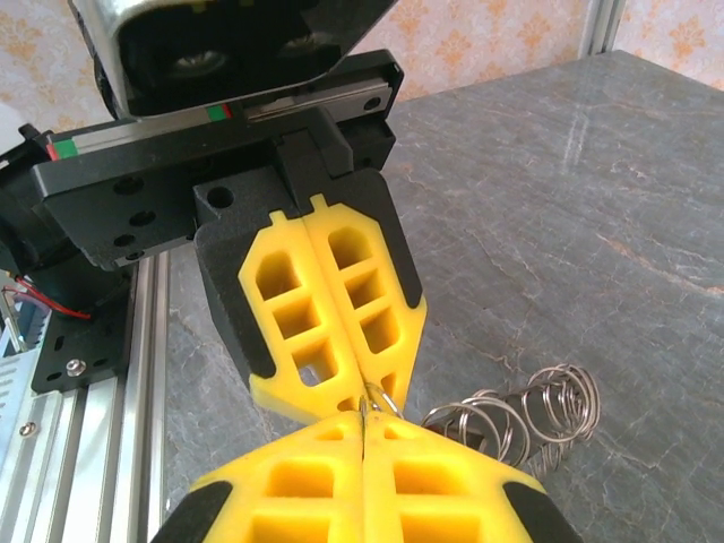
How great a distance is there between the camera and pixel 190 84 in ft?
0.29

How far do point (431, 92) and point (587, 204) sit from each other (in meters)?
0.39

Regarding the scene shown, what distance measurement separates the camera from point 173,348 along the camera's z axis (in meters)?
0.36

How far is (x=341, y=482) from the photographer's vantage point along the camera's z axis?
65 mm

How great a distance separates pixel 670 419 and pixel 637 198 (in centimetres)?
23.8

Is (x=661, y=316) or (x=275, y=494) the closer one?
(x=275, y=494)

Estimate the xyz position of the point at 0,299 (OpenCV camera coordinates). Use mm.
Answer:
(-321, 27, 384)

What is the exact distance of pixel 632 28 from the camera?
68.7 centimetres

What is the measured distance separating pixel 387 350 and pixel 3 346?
41.9 centimetres

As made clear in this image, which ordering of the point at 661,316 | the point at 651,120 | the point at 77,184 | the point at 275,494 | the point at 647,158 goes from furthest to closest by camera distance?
the point at 651,120 > the point at 647,158 > the point at 661,316 > the point at 77,184 > the point at 275,494

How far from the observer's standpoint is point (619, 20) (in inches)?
27.81

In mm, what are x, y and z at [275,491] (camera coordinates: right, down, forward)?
(-14, 35, 70)

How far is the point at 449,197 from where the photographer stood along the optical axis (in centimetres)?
46.6

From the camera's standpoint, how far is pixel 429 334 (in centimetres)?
34.2

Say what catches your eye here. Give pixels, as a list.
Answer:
- keyring (529, 425)

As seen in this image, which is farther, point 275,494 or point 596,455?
point 596,455

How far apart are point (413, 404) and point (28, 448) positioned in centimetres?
27.1

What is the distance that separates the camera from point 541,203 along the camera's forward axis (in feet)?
1.45
